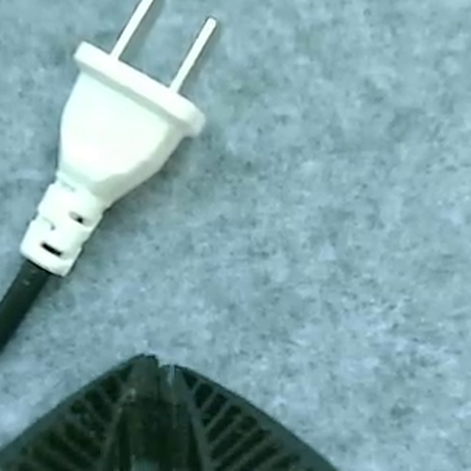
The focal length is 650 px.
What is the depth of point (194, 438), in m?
0.10
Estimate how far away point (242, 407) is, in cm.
10.5
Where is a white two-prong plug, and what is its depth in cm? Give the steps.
Location: (127, 121)
Opposite edges: (61, 119), (171, 150)
Size in pixels = sqrt((171 - 61)**2 + (150 - 119)**2) = 114 px
True size ~ 2.0 cm
Depth = focal length * true size / size in pixels = 650 * 2.0 / 114 = 11.4 cm
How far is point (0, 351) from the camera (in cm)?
12.2
